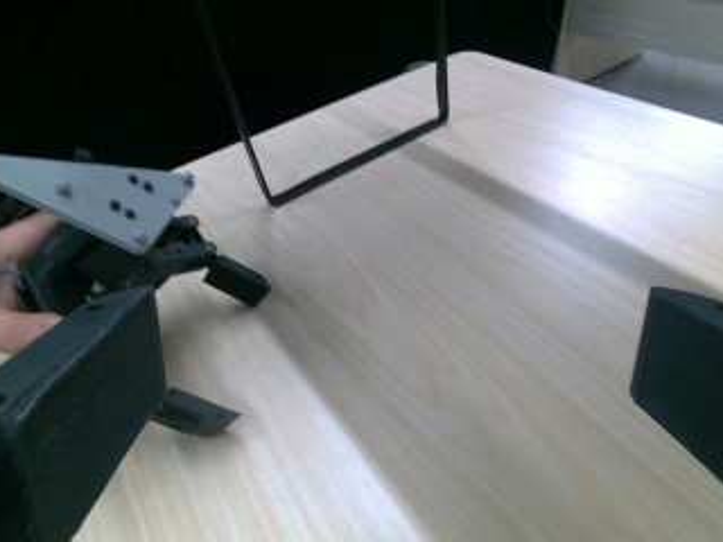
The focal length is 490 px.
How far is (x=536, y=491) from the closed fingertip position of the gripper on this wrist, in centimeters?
13.9

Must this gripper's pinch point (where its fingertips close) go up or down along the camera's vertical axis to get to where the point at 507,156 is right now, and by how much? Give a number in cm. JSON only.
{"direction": "up", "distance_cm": 9.8}

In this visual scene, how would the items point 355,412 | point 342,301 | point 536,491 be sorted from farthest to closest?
1. point 342,301
2. point 355,412
3. point 536,491

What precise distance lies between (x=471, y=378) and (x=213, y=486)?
0.432 ft

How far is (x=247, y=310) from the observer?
30.0 centimetres

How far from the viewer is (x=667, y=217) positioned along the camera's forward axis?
317 mm

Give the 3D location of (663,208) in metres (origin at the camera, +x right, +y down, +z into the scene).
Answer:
(0.198, -0.041, 0.325)

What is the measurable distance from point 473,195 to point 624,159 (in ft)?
0.40

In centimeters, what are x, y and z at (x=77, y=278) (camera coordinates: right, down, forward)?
(-13.0, 0.4, 22.1)

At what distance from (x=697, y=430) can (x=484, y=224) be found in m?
0.26

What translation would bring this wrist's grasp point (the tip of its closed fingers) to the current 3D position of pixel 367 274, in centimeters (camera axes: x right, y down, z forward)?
(-0.3, -0.4, 19.8)

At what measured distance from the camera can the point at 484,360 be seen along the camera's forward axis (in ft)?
0.83

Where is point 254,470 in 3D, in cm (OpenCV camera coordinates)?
(-4.9, 9.1, 22.3)

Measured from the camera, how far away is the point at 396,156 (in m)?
0.42

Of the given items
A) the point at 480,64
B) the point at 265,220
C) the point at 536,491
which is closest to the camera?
the point at 536,491

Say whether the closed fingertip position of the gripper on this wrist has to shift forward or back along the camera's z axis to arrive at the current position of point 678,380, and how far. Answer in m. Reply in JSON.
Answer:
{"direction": "back", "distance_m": 0.030}

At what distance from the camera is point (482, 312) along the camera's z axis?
0.28m

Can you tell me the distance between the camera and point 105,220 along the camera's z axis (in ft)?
0.65

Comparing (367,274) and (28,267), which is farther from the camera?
(367,274)

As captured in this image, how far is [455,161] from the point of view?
399mm

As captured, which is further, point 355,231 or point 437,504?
point 355,231

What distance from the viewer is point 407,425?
23.1 cm

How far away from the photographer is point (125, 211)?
207 millimetres

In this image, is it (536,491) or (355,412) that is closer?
(536,491)

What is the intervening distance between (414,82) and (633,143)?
231 millimetres

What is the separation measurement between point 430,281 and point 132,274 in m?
0.17

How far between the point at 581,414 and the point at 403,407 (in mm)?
81
